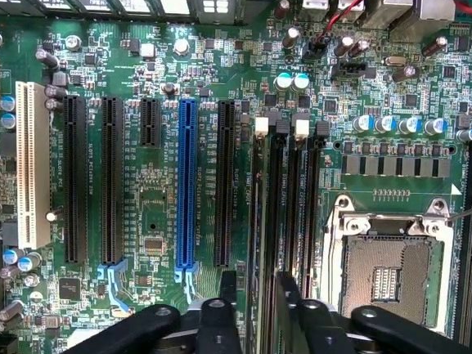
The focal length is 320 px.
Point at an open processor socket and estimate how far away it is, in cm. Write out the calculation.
Location: (388, 272)
Edge pixels: (323, 261), (450, 266)
Apparent size = sqrt((450 - 323)^2 + (266 - 261)^2) = 127 px
Actual size ≈ 7.6 cm
Depth = focal length * actual size / apparent size = 320 * 7.6 / 127 = 19.1 cm
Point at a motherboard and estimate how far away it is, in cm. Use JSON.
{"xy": [159, 71], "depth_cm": 17.6}
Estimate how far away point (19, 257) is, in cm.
17.6
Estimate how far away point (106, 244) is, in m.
0.17
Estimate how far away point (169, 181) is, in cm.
18.1
